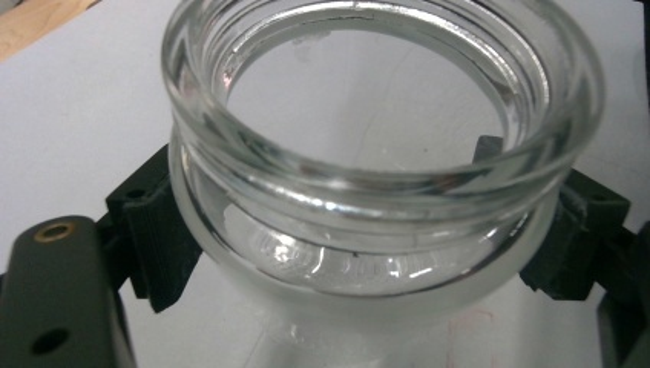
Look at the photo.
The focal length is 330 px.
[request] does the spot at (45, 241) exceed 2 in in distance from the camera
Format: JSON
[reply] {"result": true}
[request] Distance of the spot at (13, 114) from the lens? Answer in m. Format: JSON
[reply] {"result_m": 0.243}
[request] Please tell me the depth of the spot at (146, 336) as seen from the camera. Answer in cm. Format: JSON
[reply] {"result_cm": 16.9}
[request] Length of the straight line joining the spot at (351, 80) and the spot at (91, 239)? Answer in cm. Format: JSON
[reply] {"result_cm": 22.0}
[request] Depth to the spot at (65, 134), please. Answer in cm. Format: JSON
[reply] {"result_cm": 23.6}
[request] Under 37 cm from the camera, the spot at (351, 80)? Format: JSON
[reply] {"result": true}
